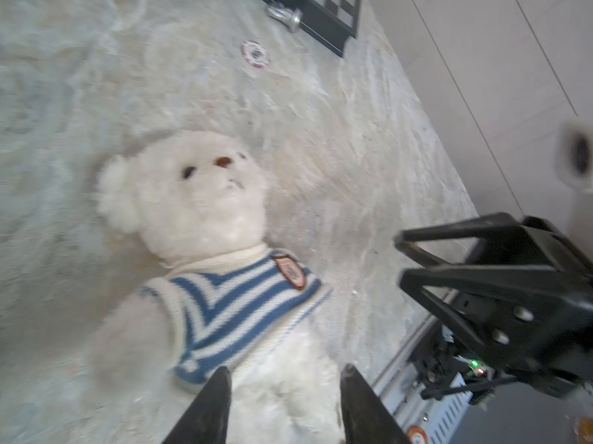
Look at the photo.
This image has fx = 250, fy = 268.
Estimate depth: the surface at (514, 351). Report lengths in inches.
5.9
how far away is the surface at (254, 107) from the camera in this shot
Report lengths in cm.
34.7
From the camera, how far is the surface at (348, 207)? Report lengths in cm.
37.9
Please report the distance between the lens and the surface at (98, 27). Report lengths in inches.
10.9
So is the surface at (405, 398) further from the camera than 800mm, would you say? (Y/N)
N
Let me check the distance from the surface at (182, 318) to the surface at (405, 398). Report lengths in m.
0.326
